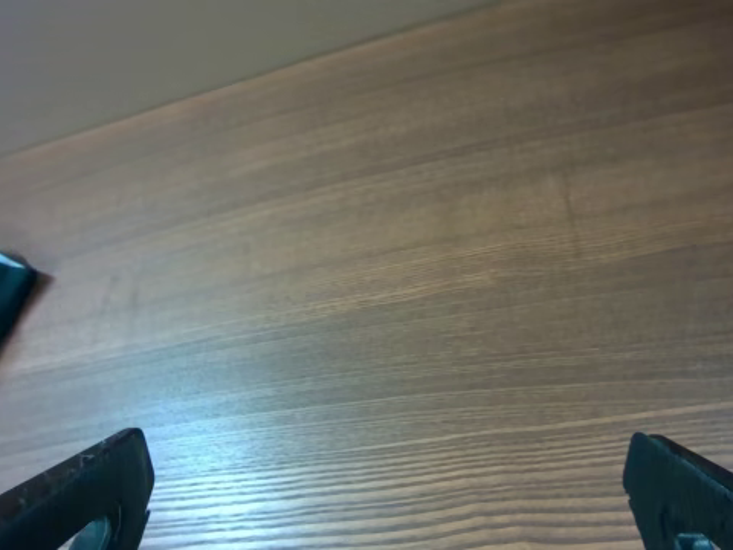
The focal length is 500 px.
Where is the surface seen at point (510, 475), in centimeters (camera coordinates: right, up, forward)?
(9.8, -13.6, 32.9)

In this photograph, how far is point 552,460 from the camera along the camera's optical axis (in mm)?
325

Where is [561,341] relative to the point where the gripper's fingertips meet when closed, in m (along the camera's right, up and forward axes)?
(0.140, -0.015, 0.268)

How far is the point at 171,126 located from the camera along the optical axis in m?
0.677

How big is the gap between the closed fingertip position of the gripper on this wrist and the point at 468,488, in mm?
271

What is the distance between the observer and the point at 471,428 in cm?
35.3

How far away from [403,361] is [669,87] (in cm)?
35.9

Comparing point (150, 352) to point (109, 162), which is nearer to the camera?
point (150, 352)

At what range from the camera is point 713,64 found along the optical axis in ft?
1.454

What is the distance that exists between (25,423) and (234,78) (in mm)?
470

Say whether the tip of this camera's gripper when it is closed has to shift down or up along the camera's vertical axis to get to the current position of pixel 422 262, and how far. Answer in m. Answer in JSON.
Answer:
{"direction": "up", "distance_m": 0.046}

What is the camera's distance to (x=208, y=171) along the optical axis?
23.68 inches

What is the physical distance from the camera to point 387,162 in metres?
0.514

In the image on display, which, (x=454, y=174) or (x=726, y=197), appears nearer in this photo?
(x=726, y=197)

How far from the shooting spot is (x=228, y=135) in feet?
2.057

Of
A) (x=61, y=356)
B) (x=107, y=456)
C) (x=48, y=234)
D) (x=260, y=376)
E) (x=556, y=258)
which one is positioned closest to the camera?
(x=107, y=456)

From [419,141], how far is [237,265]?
8.88 inches

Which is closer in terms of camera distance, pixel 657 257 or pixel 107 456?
pixel 107 456

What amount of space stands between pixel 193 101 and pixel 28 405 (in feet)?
1.383

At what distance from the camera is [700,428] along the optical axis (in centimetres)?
30.4

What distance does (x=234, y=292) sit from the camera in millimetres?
492

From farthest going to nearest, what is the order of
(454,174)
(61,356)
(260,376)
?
(61,356) > (454,174) > (260,376)

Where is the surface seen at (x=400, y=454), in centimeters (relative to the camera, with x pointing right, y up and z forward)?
(2.6, -13.1, 36.0)

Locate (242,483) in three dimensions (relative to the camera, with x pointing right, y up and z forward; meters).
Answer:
(-0.095, -0.161, 0.389)

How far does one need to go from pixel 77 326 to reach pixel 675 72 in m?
0.656

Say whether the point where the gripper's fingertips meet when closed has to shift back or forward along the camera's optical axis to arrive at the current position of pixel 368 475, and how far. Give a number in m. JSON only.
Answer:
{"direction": "forward", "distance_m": 0.265}

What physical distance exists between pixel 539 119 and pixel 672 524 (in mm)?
460
